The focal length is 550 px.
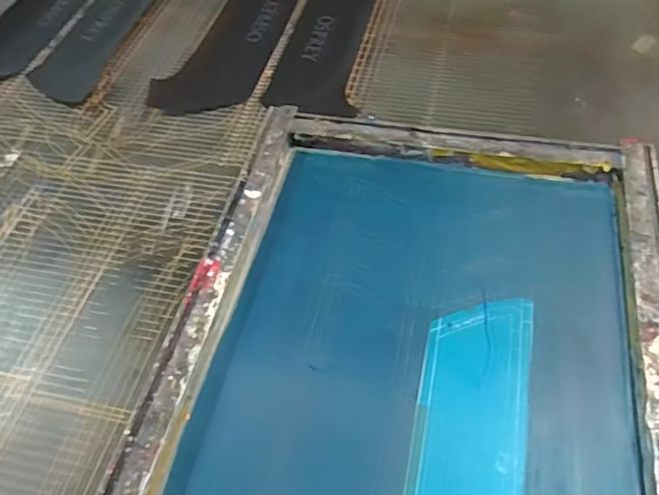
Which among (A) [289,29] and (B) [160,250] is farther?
(A) [289,29]

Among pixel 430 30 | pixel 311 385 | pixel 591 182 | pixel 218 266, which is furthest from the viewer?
pixel 430 30

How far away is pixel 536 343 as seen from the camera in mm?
562

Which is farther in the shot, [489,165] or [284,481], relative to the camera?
[489,165]

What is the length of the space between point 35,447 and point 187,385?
6.17 inches

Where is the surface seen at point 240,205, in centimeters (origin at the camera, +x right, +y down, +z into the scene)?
(-10.7, -5.0, 67.4)

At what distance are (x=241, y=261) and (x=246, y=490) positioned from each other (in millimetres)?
258

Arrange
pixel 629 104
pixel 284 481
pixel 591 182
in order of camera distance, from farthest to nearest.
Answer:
pixel 629 104 → pixel 591 182 → pixel 284 481

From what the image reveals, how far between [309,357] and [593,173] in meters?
0.41

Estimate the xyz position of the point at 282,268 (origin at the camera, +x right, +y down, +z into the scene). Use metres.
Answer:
(-0.054, 0.025, 0.642)

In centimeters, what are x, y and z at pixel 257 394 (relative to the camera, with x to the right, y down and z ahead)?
(-7.2, 14.7, 54.5)

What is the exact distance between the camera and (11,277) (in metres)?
0.67

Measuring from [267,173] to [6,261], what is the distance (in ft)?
1.10

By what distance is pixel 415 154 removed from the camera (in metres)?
0.73

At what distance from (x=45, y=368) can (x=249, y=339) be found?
0.22 meters

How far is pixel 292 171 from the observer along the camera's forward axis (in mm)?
741

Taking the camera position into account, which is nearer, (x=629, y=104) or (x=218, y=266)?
(x=218, y=266)

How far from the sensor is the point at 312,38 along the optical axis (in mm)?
928

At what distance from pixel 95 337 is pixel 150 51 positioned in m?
0.55

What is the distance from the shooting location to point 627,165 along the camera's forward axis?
667 millimetres

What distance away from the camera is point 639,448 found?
482 millimetres

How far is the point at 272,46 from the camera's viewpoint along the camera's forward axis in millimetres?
929

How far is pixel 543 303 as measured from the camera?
589 mm
